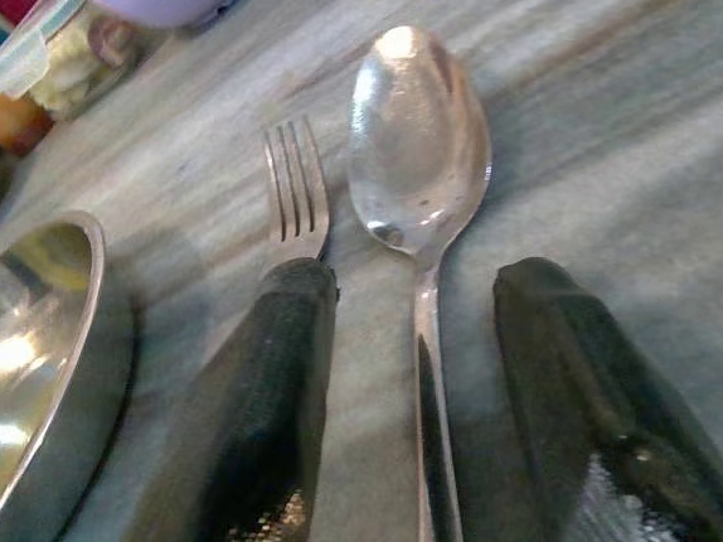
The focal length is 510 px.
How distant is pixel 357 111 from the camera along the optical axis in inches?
5.56

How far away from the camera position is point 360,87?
0.14m

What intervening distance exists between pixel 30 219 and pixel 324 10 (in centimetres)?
21.1

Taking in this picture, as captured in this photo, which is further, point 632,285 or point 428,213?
point 428,213

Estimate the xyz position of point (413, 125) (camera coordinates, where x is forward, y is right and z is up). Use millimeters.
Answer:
(135, 14, 39)

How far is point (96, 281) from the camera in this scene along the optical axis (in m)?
0.15

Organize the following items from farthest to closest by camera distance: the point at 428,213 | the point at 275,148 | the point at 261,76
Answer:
the point at 261,76
the point at 275,148
the point at 428,213

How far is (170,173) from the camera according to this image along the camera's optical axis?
0.22 meters

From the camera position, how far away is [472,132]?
0.424 feet

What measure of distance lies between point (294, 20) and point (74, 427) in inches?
7.46

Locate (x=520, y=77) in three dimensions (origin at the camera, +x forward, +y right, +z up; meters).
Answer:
(0.127, 0.041, 0.049)

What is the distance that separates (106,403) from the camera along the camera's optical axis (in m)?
0.15

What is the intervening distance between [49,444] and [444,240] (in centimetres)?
10.8

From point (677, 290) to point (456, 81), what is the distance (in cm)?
8.0

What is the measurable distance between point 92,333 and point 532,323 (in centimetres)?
12.0

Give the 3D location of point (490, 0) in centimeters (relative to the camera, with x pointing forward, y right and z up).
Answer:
(15.1, 3.9, 8.3)

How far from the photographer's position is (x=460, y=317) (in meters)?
0.11

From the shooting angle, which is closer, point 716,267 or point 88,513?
point 716,267

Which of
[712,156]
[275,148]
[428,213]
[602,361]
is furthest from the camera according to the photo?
[275,148]

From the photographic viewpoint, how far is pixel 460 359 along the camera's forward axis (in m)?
0.11

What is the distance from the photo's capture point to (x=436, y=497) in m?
0.09

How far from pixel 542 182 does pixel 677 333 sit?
43mm

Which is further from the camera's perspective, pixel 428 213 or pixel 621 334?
pixel 428 213
